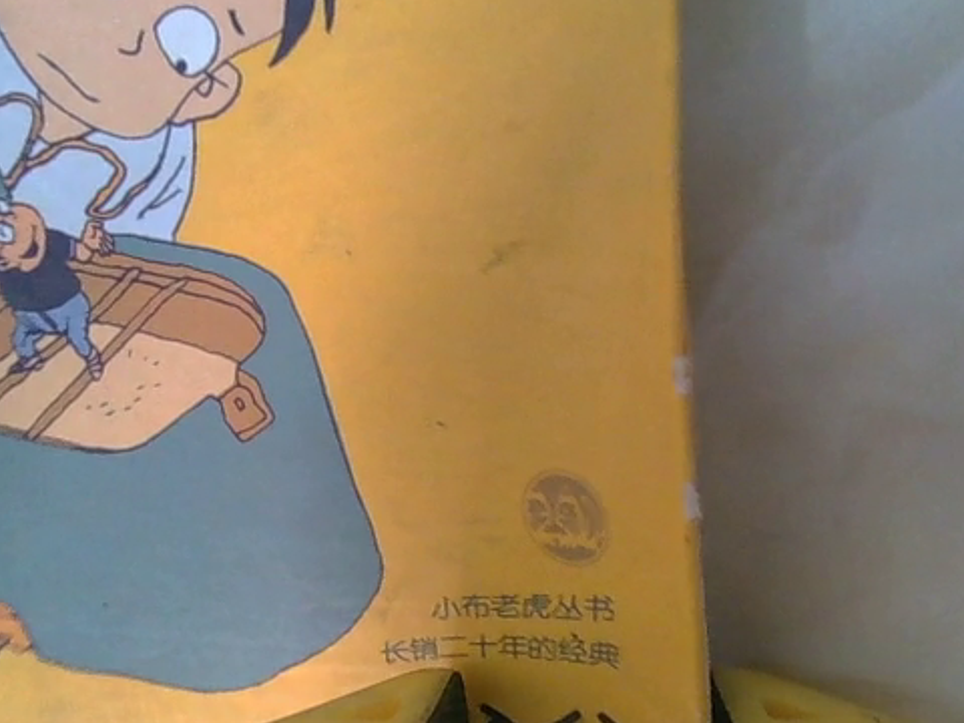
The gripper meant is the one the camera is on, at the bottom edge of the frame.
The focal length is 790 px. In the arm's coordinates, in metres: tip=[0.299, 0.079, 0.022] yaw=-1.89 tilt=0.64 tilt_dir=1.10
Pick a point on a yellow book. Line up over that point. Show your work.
Yellow book: pixel (312, 372)
Going straight down, the gripper lands at: (584, 708)
Offset right in the image ≈ -0.033 m
Offset up in the image ≈ 0.037 m
Image right, in the arm's axes = (cos(yaw), sin(yaw)) = (cos(-1.89), sin(-1.89)) = (-0.314, -0.949)
Image up, in the arm's axes = (-sin(yaw), cos(yaw)) = (0.949, -0.314)
Move = offset right × image right + offset up × image up = -0.033 × (-0.314, -0.949) + 0.037 × (0.949, -0.314) = (0.045, 0.020) m
Target = tip + move = (0.299, 0.079) + (0.045, 0.020) = (0.344, 0.099) m
Length of the move = √(0.045² + 0.020²) = 0.049 m
Lined up before the move (within 0.02 m)? 0.049 ≥ 0.02, so no
